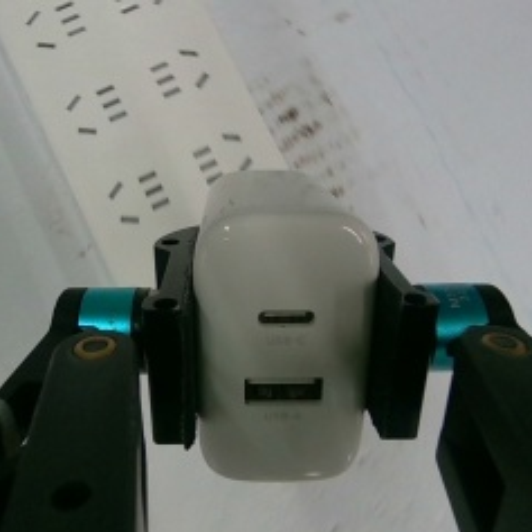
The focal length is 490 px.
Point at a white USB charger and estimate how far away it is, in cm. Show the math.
Location: (283, 371)
Edge pixels: (200, 326), (371, 326)
Span in the image = 371 − 200 = 171 px
Physical span ≈ 3.2 cm
Depth = focal length × physical span ÷ span in the image = 490 × 3.2 ÷ 171 = 9.2 cm
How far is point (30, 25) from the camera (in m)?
0.204
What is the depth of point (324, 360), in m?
0.091
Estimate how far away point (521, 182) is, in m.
0.248
